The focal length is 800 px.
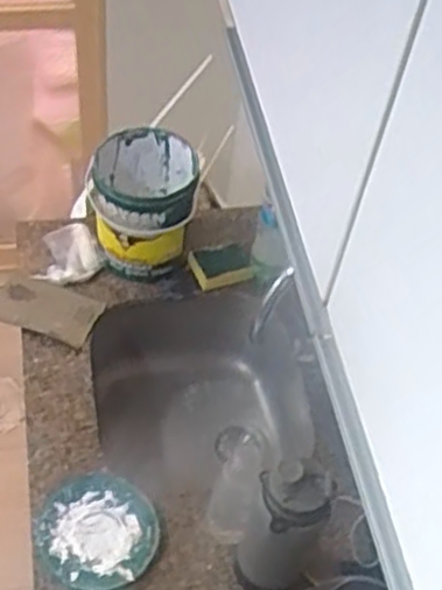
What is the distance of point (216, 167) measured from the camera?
6.099 ft

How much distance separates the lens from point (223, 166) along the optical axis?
6.168 feet

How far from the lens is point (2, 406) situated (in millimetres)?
2210

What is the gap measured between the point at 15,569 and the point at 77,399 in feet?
3.004

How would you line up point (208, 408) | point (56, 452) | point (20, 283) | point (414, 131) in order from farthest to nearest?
point (208, 408) → point (20, 283) → point (56, 452) → point (414, 131)

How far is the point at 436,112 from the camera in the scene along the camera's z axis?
0.887m

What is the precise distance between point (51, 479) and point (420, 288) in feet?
1.956

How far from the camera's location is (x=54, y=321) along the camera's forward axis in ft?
4.240

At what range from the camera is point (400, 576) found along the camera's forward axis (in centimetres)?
43.5

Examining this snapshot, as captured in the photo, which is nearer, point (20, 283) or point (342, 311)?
point (342, 311)

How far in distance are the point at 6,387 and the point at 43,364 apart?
1.065m

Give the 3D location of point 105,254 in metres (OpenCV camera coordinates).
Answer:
(-0.196, -0.067, 1.347)

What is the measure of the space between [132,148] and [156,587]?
693 mm

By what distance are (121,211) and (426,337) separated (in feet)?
1.741

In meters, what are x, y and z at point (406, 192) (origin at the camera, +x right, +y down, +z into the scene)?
(0.208, -0.113, 0.933)

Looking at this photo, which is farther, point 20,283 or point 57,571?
point 20,283

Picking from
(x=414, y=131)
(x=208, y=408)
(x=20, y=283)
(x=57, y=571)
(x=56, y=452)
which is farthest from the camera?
(x=208, y=408)

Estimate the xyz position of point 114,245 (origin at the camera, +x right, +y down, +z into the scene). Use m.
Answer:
(-0.176, -0.081, 1.314)

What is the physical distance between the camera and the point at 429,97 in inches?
34.45

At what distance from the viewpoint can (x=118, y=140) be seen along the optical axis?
4.263ft

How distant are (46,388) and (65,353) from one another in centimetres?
6.7

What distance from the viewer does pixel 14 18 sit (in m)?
1.900

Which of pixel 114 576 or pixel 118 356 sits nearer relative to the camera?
pixel 114 576
